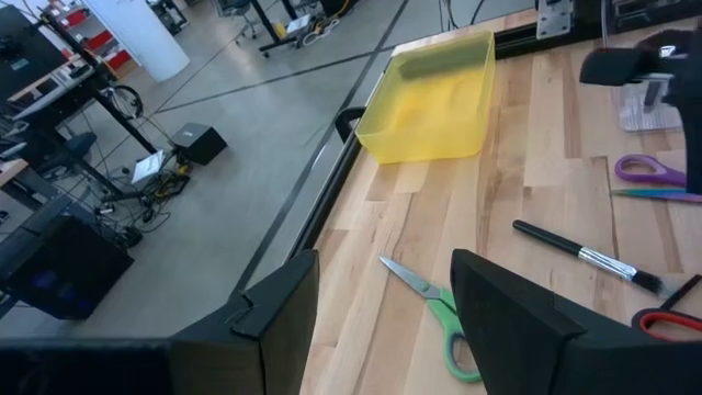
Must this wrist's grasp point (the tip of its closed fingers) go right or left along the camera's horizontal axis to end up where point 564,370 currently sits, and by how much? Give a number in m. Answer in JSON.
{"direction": "right", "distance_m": 0.025}

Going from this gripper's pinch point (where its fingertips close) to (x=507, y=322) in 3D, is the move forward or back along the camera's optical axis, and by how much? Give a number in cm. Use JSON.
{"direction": "back", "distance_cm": 3.4}

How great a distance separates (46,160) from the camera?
298.4 cm

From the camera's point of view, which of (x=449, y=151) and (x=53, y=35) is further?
(x=53, y=35)

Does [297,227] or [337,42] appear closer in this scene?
[297,227]

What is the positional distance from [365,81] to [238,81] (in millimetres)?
2120

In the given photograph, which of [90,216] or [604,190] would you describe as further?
[90,216]

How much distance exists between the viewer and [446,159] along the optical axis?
52.3 centimetres

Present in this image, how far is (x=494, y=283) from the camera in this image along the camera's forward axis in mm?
81

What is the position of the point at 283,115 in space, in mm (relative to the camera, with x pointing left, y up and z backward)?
(615, 742, -3099)

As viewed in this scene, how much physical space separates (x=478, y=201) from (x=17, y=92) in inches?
126.54

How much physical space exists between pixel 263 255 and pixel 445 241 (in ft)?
5.354

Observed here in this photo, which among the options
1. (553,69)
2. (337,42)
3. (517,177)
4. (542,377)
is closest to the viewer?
(542,377)

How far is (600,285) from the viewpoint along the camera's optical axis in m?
0.318

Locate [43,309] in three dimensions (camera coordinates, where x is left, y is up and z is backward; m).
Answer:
(1.818, -0.639, -2.056)

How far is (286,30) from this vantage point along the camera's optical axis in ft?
14.694

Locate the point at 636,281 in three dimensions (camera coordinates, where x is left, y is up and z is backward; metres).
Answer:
(-0.243, -0.069, -0.302)

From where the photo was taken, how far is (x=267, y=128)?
120.58 inches

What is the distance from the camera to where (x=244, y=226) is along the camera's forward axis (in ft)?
7.200

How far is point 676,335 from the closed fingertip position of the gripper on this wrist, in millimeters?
301

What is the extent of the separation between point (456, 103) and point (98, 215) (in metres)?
2.973

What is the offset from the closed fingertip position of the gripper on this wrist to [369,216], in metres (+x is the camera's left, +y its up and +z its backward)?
(-0.011, -0.004, -0.400)

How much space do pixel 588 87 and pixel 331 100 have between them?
2.542m

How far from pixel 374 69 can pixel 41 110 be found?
8.401 ft

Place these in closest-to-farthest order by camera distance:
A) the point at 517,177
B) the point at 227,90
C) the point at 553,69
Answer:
the point at 517,177, the point at 553,69, the point at 227,90

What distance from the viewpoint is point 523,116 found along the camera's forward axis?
0.515 m

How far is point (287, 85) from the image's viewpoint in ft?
11.642
